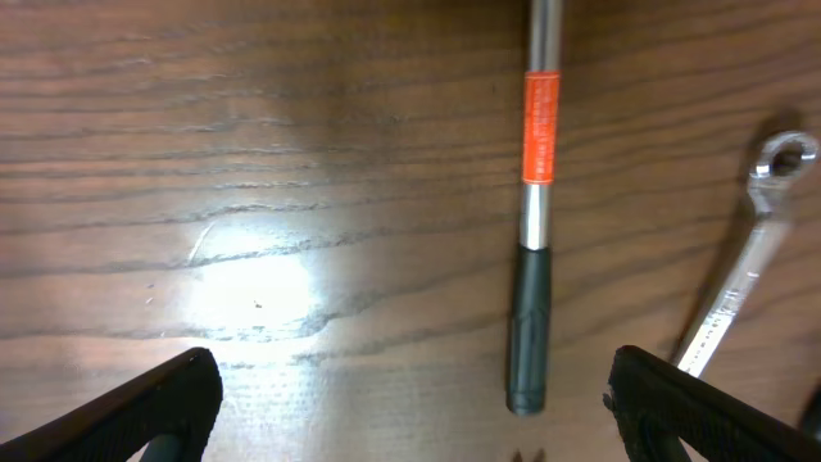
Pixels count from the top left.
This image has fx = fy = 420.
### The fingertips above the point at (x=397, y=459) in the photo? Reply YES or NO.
YES

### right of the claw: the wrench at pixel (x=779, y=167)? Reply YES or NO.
YES

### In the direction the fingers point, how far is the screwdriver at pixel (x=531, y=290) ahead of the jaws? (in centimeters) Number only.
5.9

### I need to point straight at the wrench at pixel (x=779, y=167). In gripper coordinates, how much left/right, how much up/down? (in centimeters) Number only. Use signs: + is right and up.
[13.4, 3.0]

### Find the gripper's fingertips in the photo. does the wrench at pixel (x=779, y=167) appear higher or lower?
higher

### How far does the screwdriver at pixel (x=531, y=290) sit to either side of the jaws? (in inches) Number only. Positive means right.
1.8

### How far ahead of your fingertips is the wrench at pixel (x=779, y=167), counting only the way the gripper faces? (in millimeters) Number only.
74

